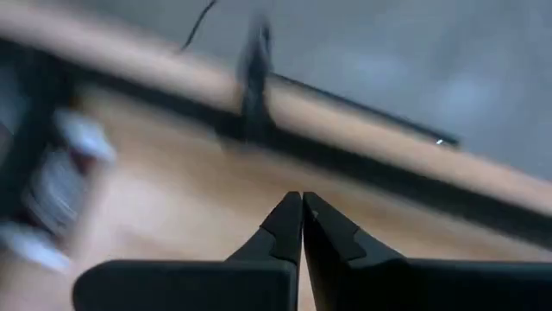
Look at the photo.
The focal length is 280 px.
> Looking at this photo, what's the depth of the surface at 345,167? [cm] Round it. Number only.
18
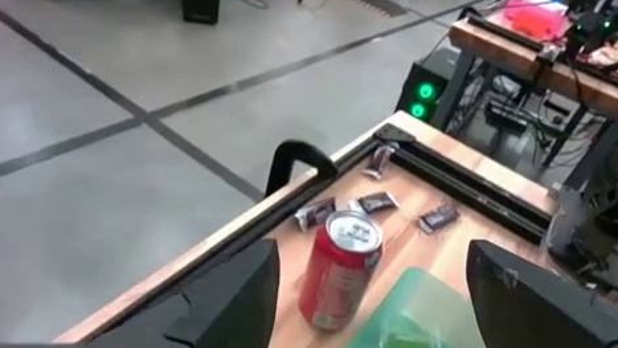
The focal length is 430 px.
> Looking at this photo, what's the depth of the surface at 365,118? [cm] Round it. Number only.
267
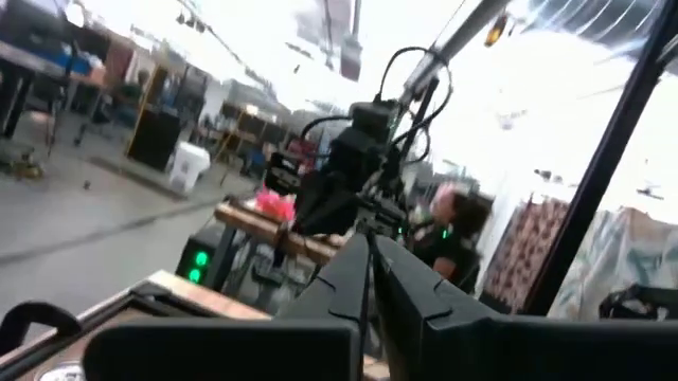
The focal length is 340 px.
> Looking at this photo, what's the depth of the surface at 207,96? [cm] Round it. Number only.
517
